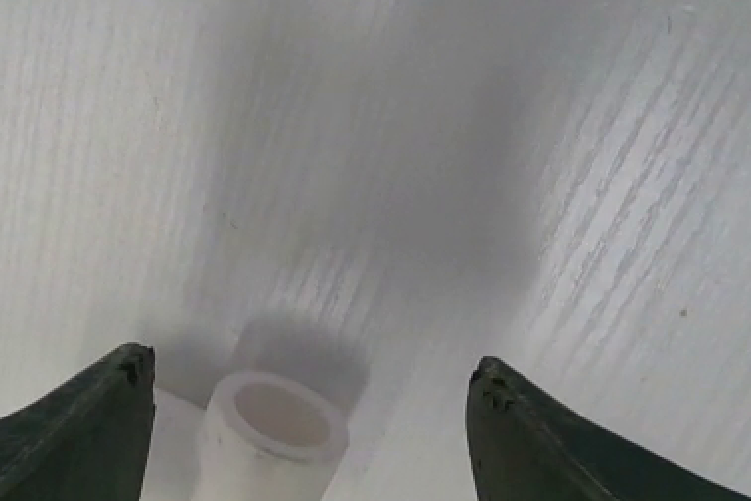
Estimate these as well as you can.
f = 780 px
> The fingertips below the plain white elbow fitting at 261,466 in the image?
no
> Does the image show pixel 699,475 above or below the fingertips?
below
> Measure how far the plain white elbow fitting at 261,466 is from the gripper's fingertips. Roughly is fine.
31 mm
